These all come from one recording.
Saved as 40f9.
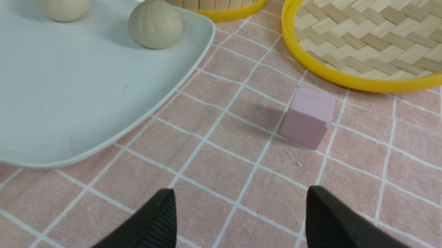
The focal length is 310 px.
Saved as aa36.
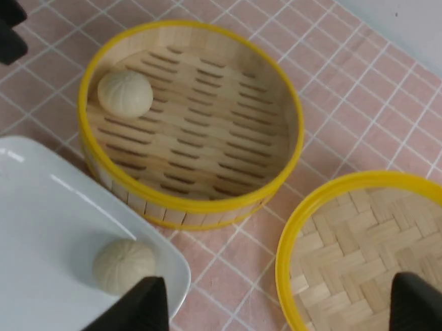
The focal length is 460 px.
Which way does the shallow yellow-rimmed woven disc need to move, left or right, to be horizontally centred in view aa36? Left
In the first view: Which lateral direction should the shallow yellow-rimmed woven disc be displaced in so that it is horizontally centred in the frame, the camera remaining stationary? Left
